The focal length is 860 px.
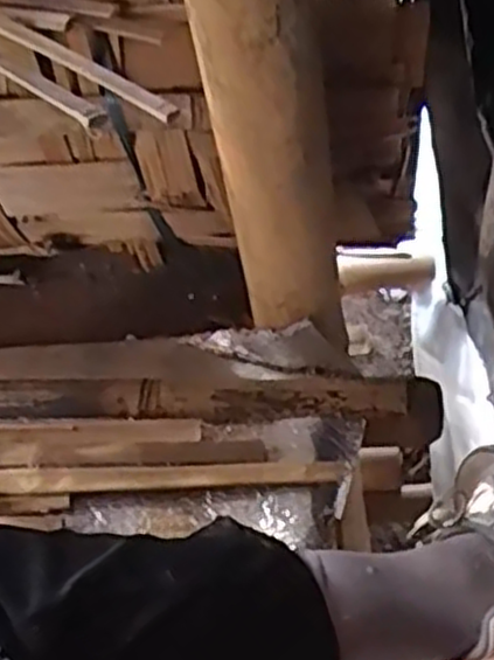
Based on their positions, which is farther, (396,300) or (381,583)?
(396,300)

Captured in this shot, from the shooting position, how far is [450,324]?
143.4 cm

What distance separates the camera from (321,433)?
0.73m

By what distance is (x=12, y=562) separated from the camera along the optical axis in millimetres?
527

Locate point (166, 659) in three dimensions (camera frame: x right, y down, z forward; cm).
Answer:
(-5.2, 21.1, 53.7)

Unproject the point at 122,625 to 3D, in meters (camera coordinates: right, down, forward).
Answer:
(-0.075, 0.177, 0.506)

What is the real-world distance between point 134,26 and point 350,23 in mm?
157

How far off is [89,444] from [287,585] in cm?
23.0

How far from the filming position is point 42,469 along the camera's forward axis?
2.335 feet

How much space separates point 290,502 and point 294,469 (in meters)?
0.03

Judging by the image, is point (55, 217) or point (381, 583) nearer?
point (381, 583)

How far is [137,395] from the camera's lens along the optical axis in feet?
2.47

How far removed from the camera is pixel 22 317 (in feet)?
3.06

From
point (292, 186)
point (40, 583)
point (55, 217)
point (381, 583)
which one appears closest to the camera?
point (40, 583)

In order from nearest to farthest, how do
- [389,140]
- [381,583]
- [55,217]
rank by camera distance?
[381,583]
[389,140]
[55,217]

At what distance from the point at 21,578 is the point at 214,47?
13.58 inches

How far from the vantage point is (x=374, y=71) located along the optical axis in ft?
2.19

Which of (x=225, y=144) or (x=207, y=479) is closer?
(x=225, y=144)

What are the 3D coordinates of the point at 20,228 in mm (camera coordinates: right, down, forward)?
(-195, -85, 783)

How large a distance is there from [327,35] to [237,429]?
312mm

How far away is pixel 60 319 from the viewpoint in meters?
0.94

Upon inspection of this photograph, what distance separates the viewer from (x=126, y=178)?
0.74 m

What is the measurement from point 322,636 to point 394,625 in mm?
73
